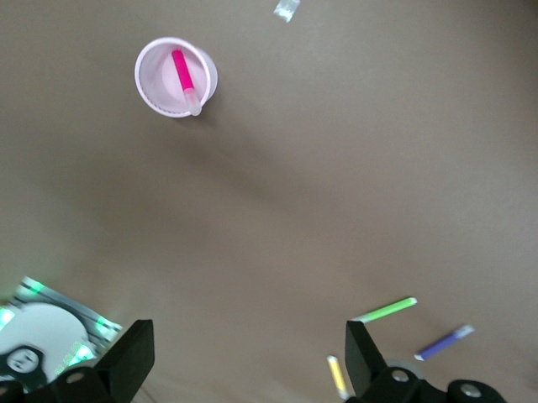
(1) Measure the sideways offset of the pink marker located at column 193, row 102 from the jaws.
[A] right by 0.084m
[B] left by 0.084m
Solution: [B] left by 0.084m
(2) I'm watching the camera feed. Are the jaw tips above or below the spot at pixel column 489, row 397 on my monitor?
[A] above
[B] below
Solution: [A] above
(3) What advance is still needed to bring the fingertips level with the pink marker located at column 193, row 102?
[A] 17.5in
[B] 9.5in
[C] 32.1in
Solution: [B] 9.5in
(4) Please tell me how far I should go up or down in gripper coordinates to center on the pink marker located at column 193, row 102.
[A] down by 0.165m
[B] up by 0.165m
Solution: [B] up by 0.165m
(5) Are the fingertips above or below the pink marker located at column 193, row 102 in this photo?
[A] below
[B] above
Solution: [A] below
